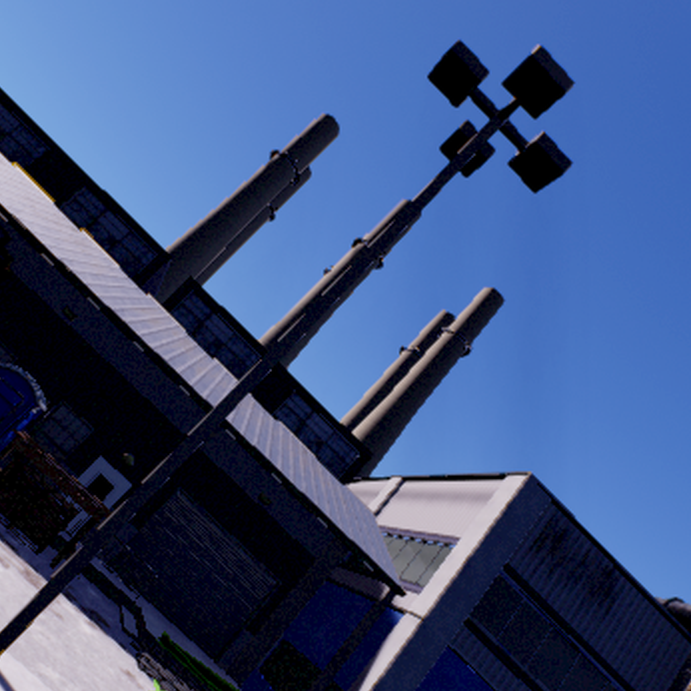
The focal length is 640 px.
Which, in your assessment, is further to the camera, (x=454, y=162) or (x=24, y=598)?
(x=24, y=598)

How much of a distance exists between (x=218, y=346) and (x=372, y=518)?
9553mm

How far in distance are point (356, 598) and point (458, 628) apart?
4804 millimetres

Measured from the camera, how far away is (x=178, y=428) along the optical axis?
2214cm

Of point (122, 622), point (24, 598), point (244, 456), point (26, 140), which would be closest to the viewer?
point (24, 598)

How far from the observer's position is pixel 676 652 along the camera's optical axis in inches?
741

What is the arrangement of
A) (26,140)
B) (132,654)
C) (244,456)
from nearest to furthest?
(132,654) < (244,456) < (26,140)

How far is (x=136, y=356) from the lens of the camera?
22.2 meters

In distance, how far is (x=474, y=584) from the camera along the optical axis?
16784mm

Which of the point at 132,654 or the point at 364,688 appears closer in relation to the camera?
the point at 132,654

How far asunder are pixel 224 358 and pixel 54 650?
1800cm

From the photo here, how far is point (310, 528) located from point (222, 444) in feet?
14.8

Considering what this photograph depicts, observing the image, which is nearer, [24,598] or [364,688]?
[24,598]

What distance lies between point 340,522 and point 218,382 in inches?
233

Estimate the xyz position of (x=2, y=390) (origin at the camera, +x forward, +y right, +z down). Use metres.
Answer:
(15.32, -8.68, 1.17)

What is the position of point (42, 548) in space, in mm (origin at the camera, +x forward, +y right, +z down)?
(14478, -7349, 4935)

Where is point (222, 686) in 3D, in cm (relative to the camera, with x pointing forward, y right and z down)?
(1522, -312, 862)

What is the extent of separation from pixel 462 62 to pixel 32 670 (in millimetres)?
10092

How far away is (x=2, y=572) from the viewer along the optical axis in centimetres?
1049

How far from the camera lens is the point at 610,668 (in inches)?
706

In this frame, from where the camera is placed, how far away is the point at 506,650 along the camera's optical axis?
55.8ft

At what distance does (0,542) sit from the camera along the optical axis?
1245 centimetres

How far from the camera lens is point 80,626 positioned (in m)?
11.7
